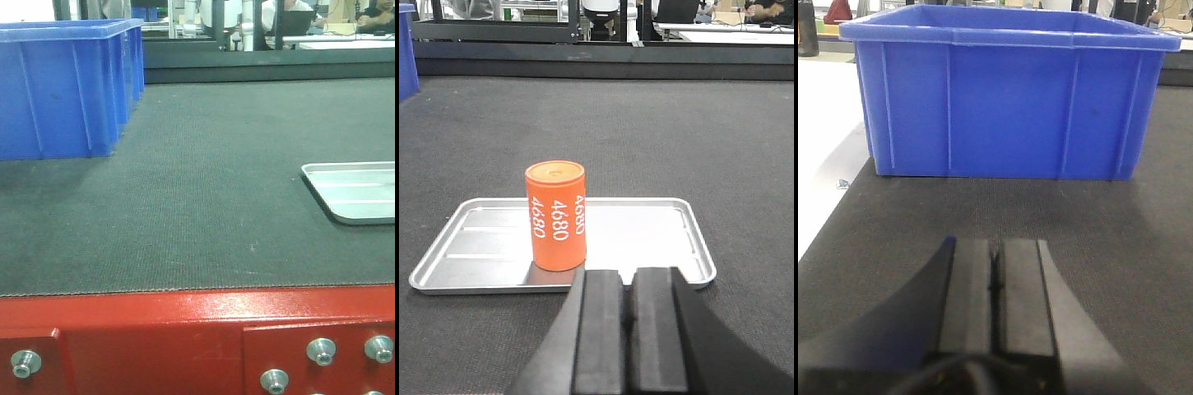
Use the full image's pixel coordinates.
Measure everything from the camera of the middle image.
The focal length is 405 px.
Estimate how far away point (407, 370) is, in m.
0.247
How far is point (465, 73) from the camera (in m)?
1.002
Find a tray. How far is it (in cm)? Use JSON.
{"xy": [482, 238], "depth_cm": 36.9}
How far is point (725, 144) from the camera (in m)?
0.614
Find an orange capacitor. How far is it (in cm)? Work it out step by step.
Location: (556, 214)
Endpoints: (554, 160), (561, 271)
Size in the image = √((561 − 554)² + (271 − 160)²) = 111 px
True size ≈ 9.0 cm
Depth = focal length × true size / size in the image = 405 × 9.0 / 111 = 32.8 cm
